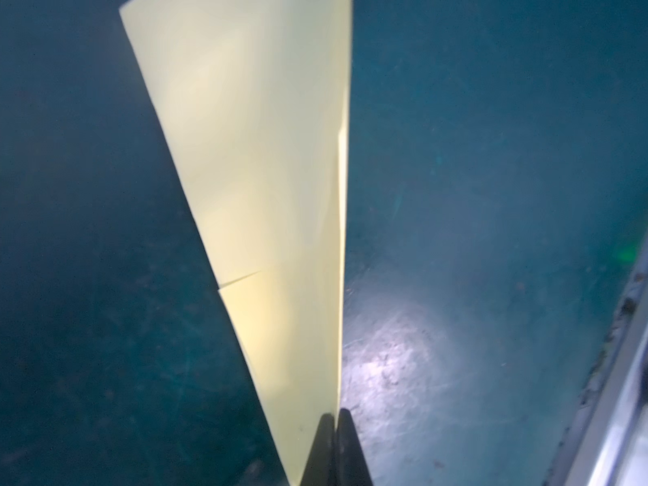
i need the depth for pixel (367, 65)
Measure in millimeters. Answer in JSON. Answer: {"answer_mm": 140}
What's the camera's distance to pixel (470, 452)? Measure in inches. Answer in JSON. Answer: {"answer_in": 4.8}
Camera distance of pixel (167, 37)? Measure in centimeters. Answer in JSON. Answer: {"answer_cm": 12.1}
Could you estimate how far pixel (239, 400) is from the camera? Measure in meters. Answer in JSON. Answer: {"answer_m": 0.108}
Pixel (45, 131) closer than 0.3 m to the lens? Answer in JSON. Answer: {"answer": true}
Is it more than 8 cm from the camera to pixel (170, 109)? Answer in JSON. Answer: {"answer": true}
